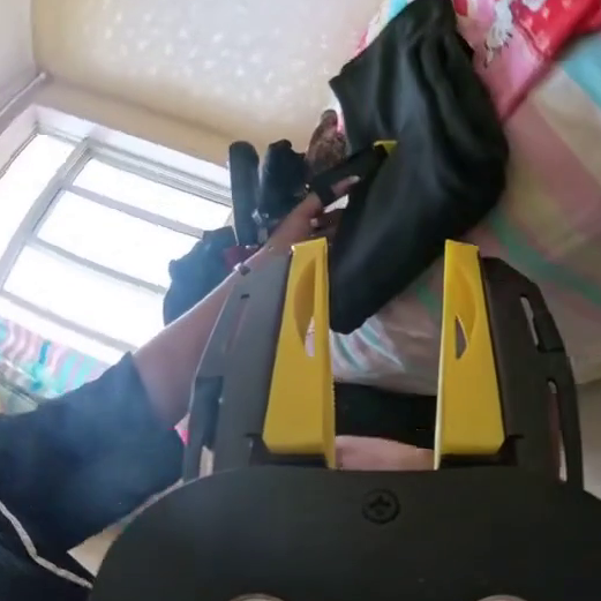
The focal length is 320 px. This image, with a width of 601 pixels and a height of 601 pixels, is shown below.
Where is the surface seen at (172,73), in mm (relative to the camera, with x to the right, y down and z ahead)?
(-904, -1381, 1708)

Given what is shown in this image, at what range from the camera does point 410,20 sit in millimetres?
358

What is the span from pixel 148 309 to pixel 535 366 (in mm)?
1937

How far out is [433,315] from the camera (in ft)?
0.868

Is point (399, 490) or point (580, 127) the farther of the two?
point (580, 127)

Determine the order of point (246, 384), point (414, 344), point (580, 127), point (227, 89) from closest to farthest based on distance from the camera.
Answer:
point (246, 384) → point (580, 127) → point (414, 344) → point (227, 89)

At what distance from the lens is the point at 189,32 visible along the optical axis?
4.751 feet

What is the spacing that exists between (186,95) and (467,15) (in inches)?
82.52

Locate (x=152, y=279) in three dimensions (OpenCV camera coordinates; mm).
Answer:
(-866, -100, 1832)

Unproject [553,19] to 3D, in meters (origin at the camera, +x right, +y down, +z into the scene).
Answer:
(0.143, -0.170, 0.104)

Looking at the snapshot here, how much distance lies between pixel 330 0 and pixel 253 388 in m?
1.827

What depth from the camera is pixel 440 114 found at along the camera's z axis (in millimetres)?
189

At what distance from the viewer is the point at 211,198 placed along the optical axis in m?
2.156

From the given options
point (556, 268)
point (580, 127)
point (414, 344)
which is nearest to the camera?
point (580, 127)

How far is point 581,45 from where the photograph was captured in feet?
0.295

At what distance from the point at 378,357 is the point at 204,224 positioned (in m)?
1.945

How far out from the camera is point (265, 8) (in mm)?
1262

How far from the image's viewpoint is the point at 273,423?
0.070m

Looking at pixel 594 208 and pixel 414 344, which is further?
pixel 414 344

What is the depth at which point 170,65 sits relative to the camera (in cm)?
165.8

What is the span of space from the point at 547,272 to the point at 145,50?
2383 mm

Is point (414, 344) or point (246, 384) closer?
point (246, 384)
